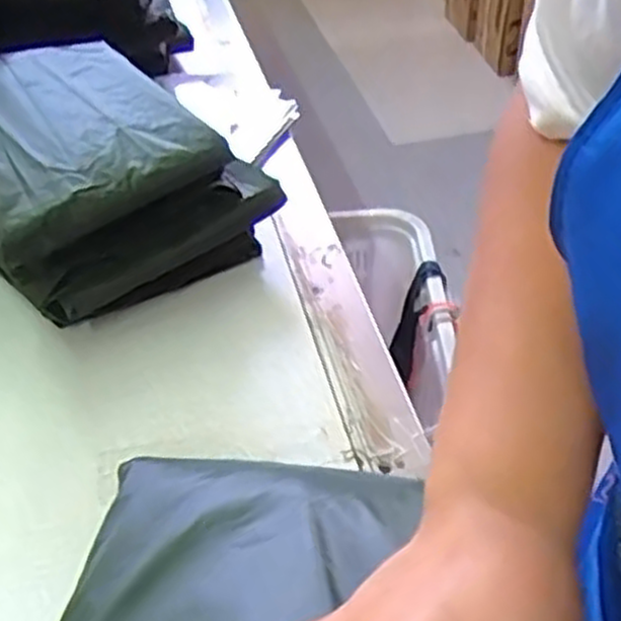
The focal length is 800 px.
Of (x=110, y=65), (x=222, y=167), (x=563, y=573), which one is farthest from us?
(x=110, y=65)

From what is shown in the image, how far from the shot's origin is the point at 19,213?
559mm

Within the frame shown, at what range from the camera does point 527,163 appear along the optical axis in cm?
34.4

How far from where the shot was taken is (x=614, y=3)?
11.58 inches

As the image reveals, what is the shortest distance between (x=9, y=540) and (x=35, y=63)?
17.88 inches

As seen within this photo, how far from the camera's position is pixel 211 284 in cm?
68.4

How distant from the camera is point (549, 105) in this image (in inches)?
13.19

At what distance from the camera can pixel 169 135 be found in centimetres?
63.0

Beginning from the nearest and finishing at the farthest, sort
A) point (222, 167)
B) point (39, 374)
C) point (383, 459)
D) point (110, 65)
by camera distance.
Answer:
point (383, 459) → point (39, 374) → point (222, 167) → point (110, 65)

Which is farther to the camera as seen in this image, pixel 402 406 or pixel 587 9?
pixel 402 406

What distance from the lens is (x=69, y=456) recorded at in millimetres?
523

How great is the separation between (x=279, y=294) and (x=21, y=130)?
0.239m

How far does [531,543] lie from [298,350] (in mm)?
344

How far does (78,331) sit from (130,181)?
127 mm

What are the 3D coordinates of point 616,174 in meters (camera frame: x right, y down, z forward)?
(0.075, -0.033, 0.207)

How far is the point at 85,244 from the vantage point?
0.586 m

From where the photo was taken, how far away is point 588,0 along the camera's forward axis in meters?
0.310

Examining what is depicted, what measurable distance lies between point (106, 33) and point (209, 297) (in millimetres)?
394

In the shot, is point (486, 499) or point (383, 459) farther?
point (383, 459)

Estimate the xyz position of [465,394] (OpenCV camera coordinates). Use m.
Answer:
(0.059, 0.033, 0.312)

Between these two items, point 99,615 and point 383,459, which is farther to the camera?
point 383,459

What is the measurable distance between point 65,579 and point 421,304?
3.555ft

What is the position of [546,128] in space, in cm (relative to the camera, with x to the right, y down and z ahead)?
(9.4, -7.3, 33.6)
